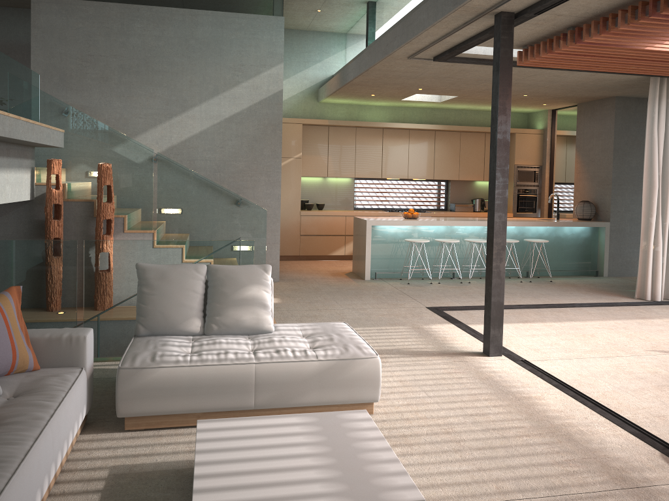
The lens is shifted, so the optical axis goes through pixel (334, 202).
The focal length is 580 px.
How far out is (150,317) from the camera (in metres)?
3.94

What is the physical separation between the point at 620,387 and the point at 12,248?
4.75 meters

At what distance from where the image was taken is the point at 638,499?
2775mm

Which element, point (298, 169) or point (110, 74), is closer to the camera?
point (110, 74)

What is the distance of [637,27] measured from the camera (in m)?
4.62

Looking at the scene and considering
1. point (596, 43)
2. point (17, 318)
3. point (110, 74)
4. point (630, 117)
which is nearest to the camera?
point (17, 318)

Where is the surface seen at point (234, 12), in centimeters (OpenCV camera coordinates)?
(-140, -264, 805)

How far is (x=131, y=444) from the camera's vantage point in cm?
321

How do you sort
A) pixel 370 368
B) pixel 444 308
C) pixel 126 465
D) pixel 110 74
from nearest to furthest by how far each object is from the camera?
pixel 126 465
pixel 370 368
pixel 444 308
pixel 110 74

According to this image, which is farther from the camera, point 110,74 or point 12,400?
point 110,74

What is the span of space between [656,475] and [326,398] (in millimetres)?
1824

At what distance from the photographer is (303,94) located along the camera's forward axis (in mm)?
10966

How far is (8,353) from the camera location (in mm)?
3049

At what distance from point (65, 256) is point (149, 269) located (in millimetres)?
951

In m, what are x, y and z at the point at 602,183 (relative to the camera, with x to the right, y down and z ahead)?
(4.47, -0.31, 9.63)

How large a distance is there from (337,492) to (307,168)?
854cm

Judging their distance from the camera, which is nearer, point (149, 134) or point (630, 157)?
point (149, 134)

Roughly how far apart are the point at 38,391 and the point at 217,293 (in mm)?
1383

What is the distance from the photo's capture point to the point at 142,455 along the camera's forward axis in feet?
10.2

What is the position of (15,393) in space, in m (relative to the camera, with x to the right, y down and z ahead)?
(-1.61, 0.97, 2.91)

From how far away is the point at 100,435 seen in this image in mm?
3316

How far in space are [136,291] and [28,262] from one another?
829 millimetres

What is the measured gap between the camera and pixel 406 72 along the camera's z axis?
7.75m
